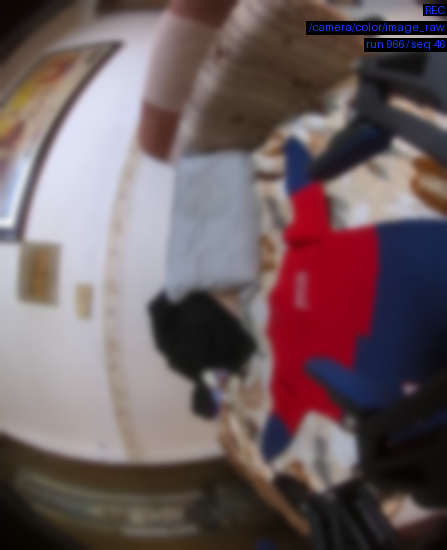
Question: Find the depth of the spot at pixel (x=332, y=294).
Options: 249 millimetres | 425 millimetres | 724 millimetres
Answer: 425 millimetres

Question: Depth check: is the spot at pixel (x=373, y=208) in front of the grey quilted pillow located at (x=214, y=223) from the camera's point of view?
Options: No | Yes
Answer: Yes

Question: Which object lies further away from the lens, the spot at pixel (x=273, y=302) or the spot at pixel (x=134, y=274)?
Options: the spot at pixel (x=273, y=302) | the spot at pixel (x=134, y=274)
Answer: the spot at pixel (x=134, y=274)

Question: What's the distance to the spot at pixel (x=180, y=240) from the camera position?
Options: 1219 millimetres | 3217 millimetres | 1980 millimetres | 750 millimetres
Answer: 750 millimetres

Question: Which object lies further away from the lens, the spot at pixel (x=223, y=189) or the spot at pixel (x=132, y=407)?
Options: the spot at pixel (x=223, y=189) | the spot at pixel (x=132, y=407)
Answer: the spot at pixel (x=132, y=407)

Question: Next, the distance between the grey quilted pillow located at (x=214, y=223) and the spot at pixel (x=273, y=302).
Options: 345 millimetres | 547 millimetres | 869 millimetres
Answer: 345 millimetres

